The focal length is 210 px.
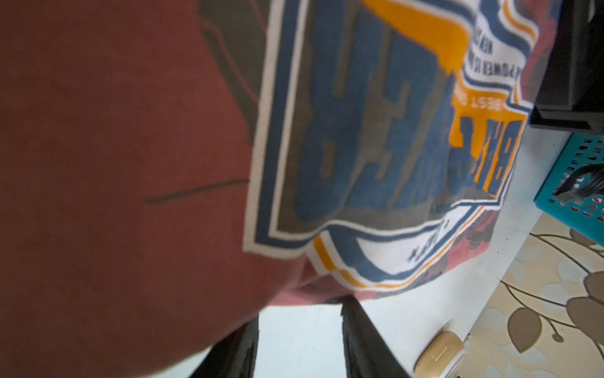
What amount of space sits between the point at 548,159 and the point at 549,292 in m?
0.393

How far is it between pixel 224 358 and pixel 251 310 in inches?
0.54

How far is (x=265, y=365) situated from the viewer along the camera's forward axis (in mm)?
139

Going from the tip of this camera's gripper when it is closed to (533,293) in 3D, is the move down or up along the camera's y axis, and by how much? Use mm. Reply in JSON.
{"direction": "down", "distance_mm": 195}

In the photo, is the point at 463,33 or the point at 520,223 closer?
the point at 463,33

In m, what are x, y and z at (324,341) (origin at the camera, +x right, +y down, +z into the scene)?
(0.019, 0.115, 0.170)

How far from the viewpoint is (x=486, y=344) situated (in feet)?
1.965

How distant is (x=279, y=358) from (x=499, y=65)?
0.199m

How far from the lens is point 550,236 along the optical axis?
507 millimetres

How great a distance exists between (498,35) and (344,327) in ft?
0.441

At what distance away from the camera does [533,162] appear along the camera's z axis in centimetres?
29.2

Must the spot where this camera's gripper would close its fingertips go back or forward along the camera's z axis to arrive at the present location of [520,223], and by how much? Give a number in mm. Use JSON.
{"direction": "forward", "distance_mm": 300}

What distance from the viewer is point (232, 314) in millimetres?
66

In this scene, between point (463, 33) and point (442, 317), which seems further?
point (442, 317)

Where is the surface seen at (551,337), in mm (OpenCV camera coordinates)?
(598, 333, 504)

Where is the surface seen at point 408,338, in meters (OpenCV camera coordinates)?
(0.149, 0.195, 0.293)

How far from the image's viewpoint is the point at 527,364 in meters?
0.535

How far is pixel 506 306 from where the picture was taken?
567mm

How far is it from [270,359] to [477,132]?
0.555 feet

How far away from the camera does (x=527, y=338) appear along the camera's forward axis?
21.03 inches

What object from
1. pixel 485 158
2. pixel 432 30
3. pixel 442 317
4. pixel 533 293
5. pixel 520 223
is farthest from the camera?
pixel 533 293

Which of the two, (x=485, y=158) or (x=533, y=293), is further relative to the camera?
(x=533, y=293)

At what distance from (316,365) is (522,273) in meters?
0.670

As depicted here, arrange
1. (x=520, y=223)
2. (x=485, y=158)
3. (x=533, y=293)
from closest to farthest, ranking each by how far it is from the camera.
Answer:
(x=485, y=158)
(x=520, y=223)
(x=533, y=293)

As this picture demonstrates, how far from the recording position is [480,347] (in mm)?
610

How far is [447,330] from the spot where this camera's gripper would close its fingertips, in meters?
0.472

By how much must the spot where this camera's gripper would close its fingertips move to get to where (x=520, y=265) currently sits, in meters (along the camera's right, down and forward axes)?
(0.569, 0.135, 0.452)
